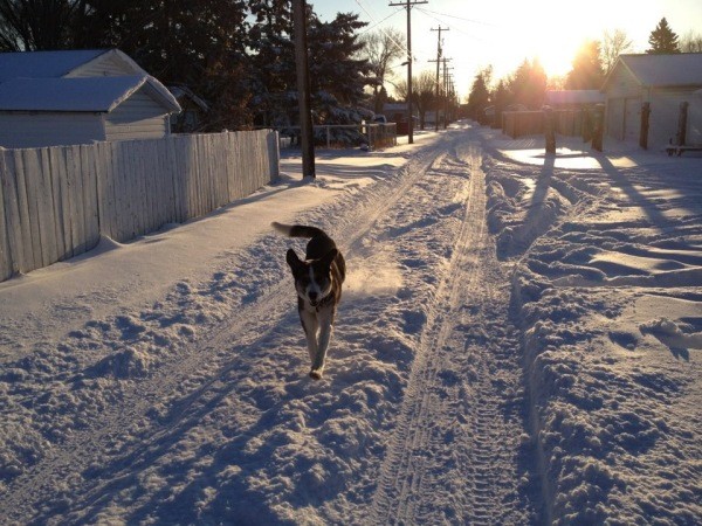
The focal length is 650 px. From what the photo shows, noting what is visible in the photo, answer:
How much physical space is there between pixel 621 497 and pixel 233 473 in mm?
2133

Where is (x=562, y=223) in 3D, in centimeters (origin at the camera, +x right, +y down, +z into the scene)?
(388, -72, 1191)

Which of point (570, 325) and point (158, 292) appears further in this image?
point (158, 292)

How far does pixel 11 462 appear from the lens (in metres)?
3.98

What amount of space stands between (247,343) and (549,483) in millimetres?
3232

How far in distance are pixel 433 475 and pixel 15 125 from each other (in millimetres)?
17617

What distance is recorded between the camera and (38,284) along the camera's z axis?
7.43 meters

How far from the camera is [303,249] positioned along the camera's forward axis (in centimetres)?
1020

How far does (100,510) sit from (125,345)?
260 centimetres

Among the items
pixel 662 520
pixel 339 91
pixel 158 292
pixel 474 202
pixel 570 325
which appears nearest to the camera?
pixel 662 520

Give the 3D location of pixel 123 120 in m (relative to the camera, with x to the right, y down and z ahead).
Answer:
(-6.72, -4.20, 19.12)

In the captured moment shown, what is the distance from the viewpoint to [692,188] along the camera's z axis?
1579cm

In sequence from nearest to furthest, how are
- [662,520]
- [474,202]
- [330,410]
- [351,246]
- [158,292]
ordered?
1. [662,520]
2. [330,410]
3. [158,292]
4. [351,246]
5. [474,202]

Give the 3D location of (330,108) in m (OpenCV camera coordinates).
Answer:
(-1.32, -9.97, 41.66)

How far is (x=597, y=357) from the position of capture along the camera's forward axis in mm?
5375

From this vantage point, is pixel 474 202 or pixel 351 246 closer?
pixel 351 246

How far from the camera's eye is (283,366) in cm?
545

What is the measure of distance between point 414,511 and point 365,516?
0.89 feet

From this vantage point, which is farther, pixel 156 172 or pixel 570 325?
pixel 156 172

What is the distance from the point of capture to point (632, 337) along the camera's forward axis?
229 inches

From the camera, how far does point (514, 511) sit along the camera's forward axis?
3.49 m

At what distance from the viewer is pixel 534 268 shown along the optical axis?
8727mm

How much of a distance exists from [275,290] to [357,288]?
101 centimetres
